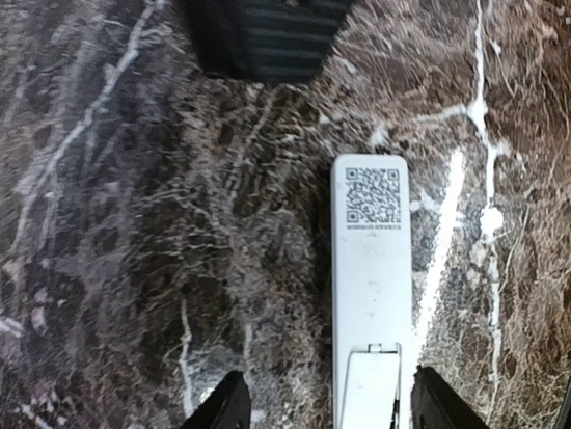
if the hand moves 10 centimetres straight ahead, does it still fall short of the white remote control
No.

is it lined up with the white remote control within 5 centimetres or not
Yes.

